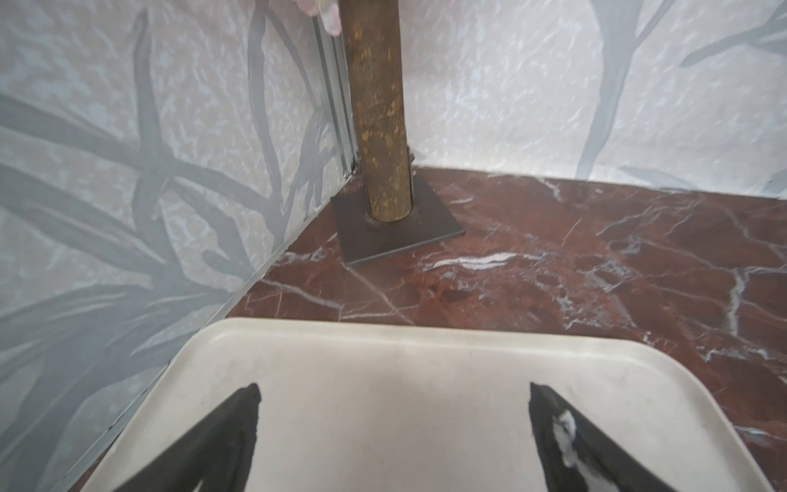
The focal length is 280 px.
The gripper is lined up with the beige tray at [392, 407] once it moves 0.1 cm right and 9.4 cm down.
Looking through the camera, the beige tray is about 19.3 cm away.
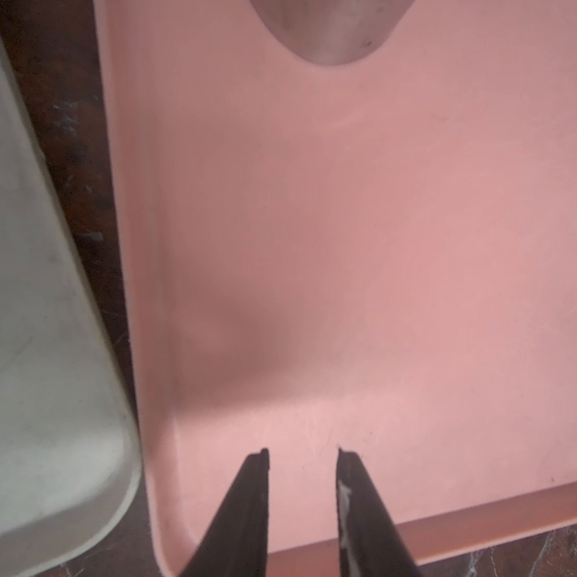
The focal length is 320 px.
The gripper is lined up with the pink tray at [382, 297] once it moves 3.3 cm right and 2.5 cm up.
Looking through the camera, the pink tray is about 13.2 cm away.
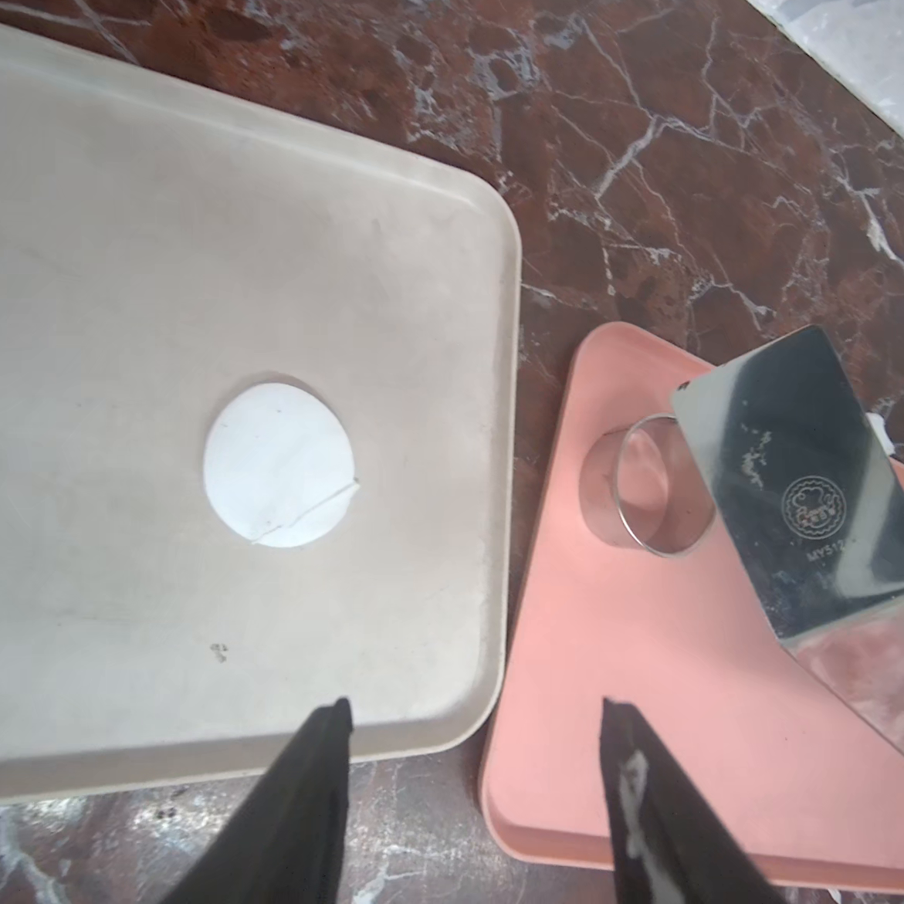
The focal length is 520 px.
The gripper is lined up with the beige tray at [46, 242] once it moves 17.1 cm left and 6.0 cm up.
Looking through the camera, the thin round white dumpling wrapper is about 22.8 cm away.
